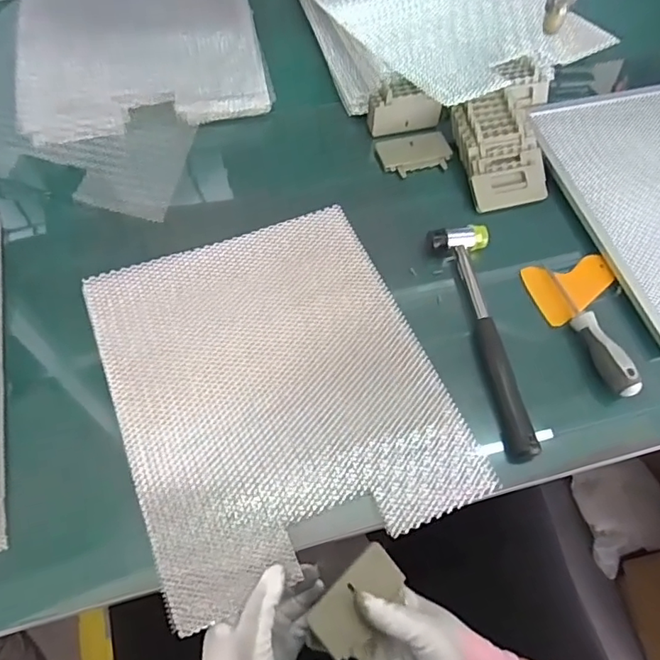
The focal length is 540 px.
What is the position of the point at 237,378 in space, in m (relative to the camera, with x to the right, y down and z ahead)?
(-0.084, 0.044, 0.491)

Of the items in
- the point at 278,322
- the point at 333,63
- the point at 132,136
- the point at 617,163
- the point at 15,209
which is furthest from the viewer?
the point at 15,209

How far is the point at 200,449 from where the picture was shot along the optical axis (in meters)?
0.45

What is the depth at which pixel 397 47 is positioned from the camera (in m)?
0.65

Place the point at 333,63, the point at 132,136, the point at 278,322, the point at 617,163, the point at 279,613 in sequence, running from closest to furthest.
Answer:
the point at 279,613
the point at 278,322
the point at 132,136
the point at 333,63
the point at 617,163

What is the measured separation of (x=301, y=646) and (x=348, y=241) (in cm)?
37.3

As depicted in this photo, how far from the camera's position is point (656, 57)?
111.2cm

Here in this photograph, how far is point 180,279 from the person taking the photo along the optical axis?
53.5 centimetres

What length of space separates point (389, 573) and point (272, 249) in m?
0.33

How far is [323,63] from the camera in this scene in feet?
2.32

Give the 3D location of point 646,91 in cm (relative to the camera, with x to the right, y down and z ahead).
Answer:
(44.3, -33.3, 75.6)

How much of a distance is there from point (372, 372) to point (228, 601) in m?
0.22

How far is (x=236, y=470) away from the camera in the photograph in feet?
1.47

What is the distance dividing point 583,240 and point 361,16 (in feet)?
1.31

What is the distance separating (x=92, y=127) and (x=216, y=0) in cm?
23.2

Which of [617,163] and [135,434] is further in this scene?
[617,163]

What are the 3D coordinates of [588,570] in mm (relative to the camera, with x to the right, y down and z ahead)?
(527, 491, 1102)

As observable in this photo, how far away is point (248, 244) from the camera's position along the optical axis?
0.56m

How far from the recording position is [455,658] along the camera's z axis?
404 millimetres

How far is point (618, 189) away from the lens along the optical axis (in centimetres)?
82.8

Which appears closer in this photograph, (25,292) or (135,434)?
(135,434)

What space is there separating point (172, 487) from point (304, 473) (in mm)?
107

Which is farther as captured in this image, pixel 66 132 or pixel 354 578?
pixel 66 132
